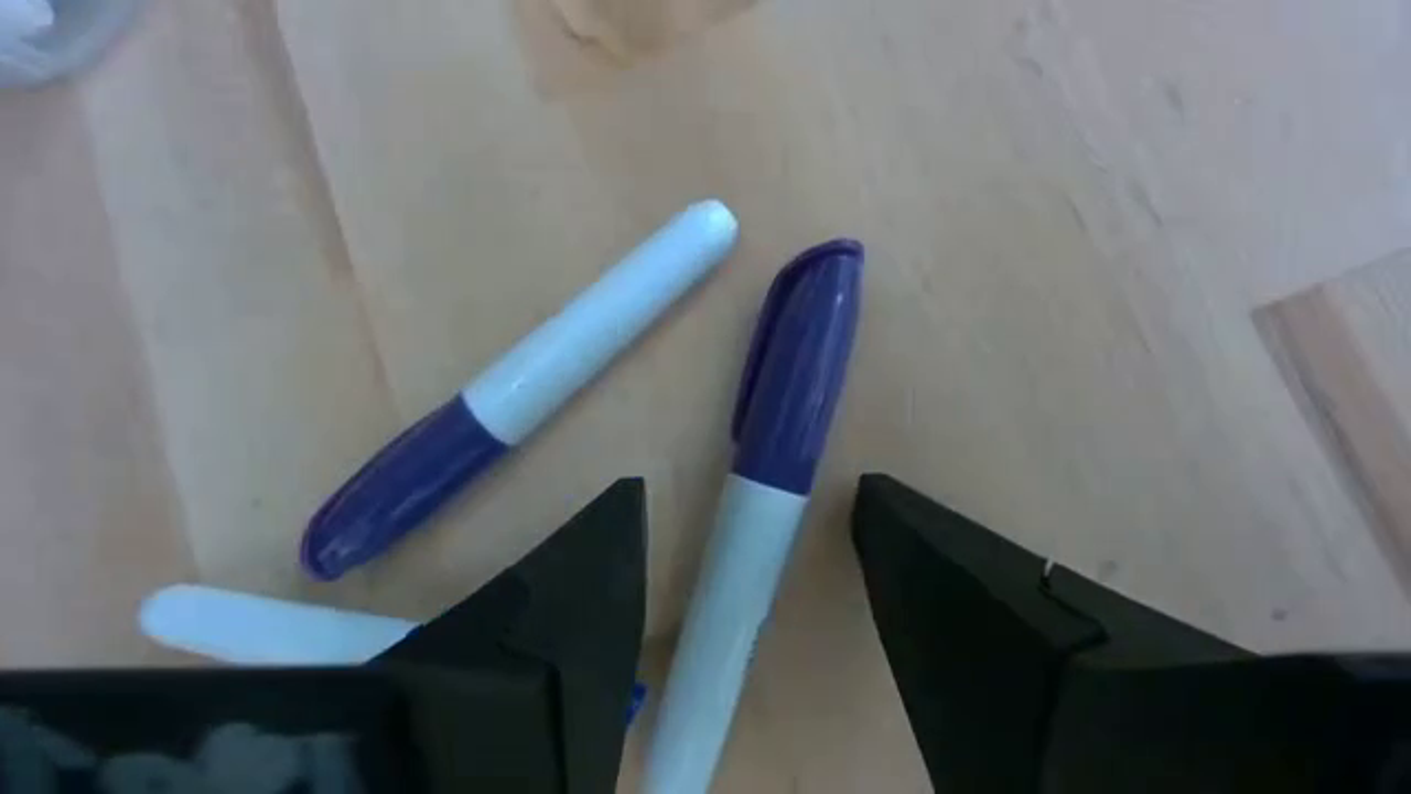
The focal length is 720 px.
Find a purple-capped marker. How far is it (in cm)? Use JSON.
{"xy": [777, 398], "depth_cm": 9.9}
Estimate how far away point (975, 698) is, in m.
0.074
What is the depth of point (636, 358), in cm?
11.2
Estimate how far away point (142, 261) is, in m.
0.130
